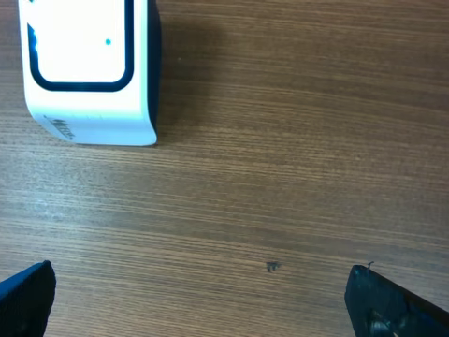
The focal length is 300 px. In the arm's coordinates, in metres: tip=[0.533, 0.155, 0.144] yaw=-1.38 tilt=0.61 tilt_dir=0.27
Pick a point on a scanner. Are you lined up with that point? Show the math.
Scanner: pixel (86, 69)
Spot straight below the gripper: (210, 246)
Offset right in the image ≈ -0.081 m
Offset up in the image ≈ 0.117 m
Image right, in the arm's axes = (cos(yaw), sin(yaw)) = (cos(-1.38), sin(-1.38)) = (0.190, -0.982)
Image up, in the arm's axes = (-sin(yaw), cos(yaw)) = (0.982, 0.190)
Move = offset right · image right + offset up · image up = -0.081 · (0.190, -0.982) + 0.117 · (0.982, 0.190) = (0.100, 0.102) m
Target = tip + move = (0.533, 0.155) + (0.100, 0.102) = (0.633, 0.257) m
Distance to move = √(0.100² + 0.102²) = 0.143 m
Lined up (within 0.02 m)? 0.143 ≥ 0.02, so no
